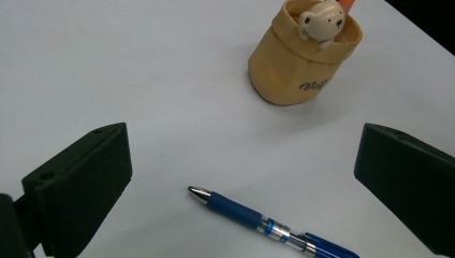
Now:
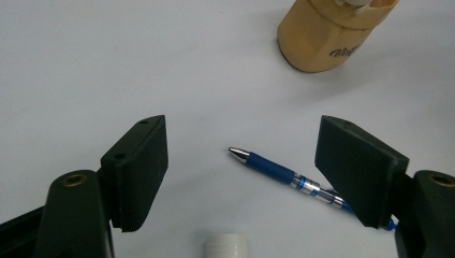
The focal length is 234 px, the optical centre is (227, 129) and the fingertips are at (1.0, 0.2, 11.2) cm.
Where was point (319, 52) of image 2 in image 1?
[288, 85]
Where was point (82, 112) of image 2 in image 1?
[19, 145]
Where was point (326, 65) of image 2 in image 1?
[297, 98]
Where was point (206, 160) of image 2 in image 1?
[161, 202]
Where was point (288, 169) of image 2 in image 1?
[254, 211]
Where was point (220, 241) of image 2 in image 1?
out of view
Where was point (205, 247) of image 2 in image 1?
out of view
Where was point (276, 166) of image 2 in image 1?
[241, 207]
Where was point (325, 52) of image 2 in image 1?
[295, 85]
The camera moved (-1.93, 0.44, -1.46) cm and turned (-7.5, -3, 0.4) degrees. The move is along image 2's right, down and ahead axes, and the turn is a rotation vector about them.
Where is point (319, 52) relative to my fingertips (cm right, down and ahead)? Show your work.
Match in image 1: (288, 85)
Lens distortion: small
Corrected for the turn = (288, 85) rotated by (7.5, 3, -0.4) degrees = (303, 51)
Disparity in x = 303 − 319 = -16 px
Pixels from centre = 303 − 227 = 76 px
Depth = (focal length × move right − pixels from centre × move ahead) / disparity = (234 × (-1.93) − 76 × (-1.46)) / (-16) = (-451.62 − (-110.96)) / (-16) = -340.66 / (-16) = 21.3 cm
Right of the camera = (x − centre x) × depth / focal length = (319 − 227) × 21.3 / 234 = 8.4 cm
Down from the camera = (y − centre y) × depth / focal length = (52 − 129) × 21.3 / 234 = -7.0 cm
Offset = (right, down, depth) − fingertips = (8.4, -7.0, 21.3) − (1.0, 0.2, 11.2) = (7.4, -7.2, 10.1) cm
Between the fingers? no
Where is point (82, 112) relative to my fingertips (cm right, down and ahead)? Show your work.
Match in image 1: (19, 145)
Lens distortion: small
Corrected for the turn = (19, 145) rotated by (7.5, 3, -0.4) degrees = (40, 116)
Disparity in x = 40 − 82 = -42 px
Pixels from centre = 40 − 227 = -187 px
Depth = (focal length × move right − pixels from centre × move ahead) / disparity = (234 × (-1.93) − (-187) × (-1.46)) / (-42) = (-451.62 − 273.02) / (-42) = -724.64 / (-42) = 17.3 cm
Right of the camera ≈ -10.9 cm
Down from the camera ≈ -1.3 cm
Offset = (right, down, depth) − fingertips = (-10.9, -1.3, 17.3) − (1.0, 0.2, 11.2) = (-11.9, -1.5, 6.1) cm
Between the fingers? no
